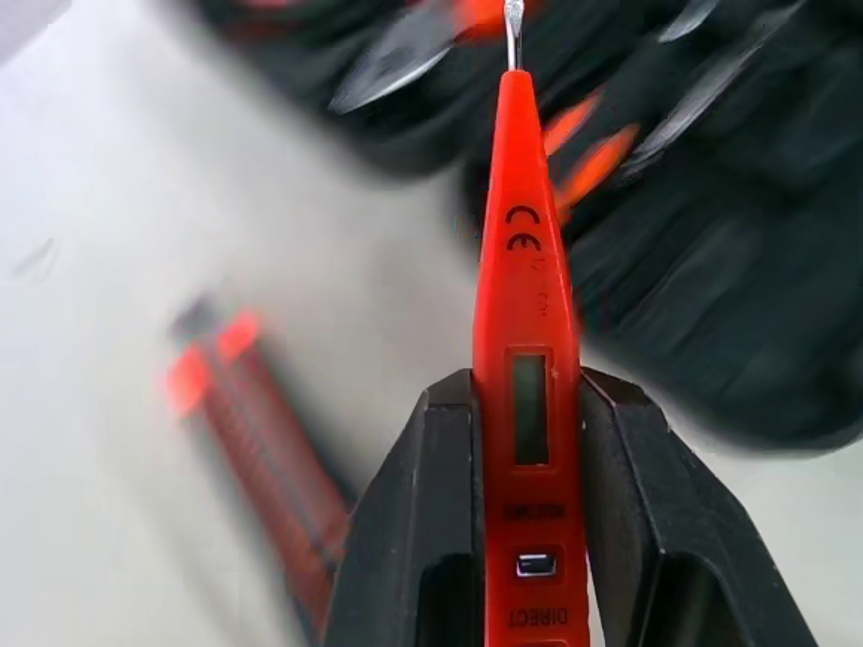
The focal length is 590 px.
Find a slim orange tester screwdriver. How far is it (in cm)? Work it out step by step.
Pixel: (517, 285)
Endpoints: (473, 350), (577, 347)
Size in pixels = sqrt((577 - 473)**2 + (350 - 347)**2) = 104 px
Actual size ~ 1.6 cm
Distance = focal length * actual size / size in pixels = 590 * 1.6 / 104 = 9.1 cm
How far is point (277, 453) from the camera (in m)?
0.173
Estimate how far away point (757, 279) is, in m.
0.182
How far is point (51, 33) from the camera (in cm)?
23.0
